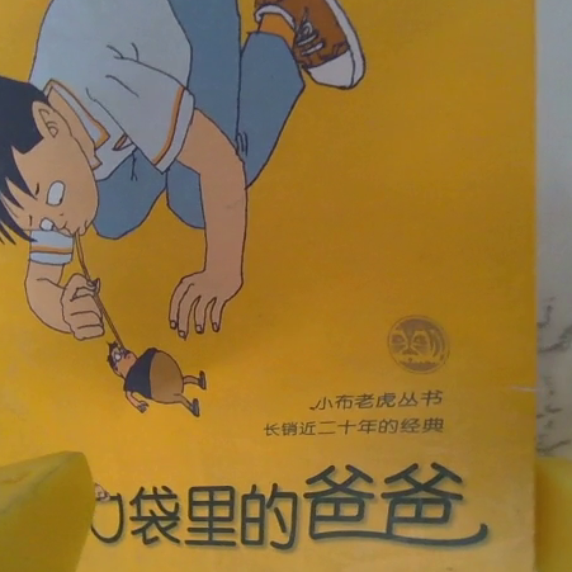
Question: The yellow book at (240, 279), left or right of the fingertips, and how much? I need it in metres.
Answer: 0.013 metres left

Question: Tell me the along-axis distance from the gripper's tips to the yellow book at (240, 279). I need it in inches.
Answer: ~0.7 inches

